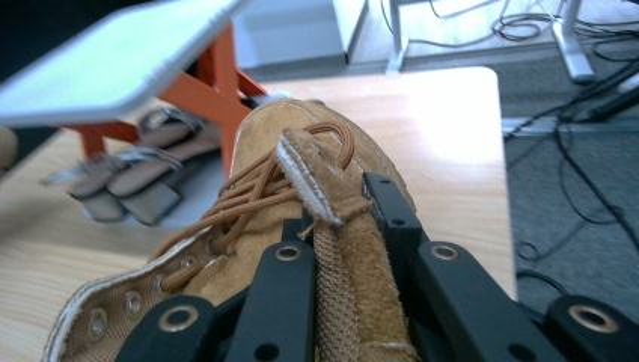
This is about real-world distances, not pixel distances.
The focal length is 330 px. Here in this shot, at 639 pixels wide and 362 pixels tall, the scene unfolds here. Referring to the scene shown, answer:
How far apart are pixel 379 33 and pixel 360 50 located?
190 millimetres

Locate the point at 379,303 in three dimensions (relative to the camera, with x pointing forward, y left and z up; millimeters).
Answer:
(67, -13, -25)

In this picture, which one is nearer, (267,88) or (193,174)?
(193,174)

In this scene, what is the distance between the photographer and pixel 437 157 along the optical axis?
35.7 cm

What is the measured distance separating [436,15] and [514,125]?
1066 millimetres

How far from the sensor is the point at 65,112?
0.270 meters

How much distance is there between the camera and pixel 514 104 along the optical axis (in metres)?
1.267

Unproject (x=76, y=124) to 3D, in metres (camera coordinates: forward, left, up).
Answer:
(0.422, 0.315, 0.074)

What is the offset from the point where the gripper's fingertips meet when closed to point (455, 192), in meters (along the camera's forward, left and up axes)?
(0.208, -0.126, -0.002)

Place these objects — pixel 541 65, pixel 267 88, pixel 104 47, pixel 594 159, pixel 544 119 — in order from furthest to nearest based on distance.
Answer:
1. pixel 541 65
2. pixel 544 119
3. pixel 594 159
4. pixel 267 88
5. pixel 104 47

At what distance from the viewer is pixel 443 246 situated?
0.077 meters

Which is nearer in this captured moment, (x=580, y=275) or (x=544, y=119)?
(x=580, y=275)

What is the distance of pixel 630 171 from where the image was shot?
954mm

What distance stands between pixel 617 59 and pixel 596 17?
35.9cm

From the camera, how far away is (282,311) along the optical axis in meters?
0.057

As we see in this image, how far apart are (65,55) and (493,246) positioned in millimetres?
510

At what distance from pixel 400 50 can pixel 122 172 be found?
1612mm

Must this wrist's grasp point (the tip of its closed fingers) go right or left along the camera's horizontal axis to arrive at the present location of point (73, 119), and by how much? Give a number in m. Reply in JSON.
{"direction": "left", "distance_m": 0.213}

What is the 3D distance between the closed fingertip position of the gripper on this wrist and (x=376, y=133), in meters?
0.313

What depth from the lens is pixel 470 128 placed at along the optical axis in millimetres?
373

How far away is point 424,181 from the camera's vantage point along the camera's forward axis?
339 millimetres

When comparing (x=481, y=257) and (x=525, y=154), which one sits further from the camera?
(x=525, y=154)

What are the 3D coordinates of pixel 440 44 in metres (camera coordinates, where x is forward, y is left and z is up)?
(1.705, -0.644, 0.717)

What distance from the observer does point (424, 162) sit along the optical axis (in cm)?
35.7

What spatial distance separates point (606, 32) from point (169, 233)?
187.9 centimetres

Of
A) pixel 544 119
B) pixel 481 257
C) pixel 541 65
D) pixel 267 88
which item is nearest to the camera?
pixel 481 257

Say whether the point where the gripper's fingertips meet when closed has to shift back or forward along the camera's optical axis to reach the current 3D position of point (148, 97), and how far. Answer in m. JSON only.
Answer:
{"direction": "forward", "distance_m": 0.145}
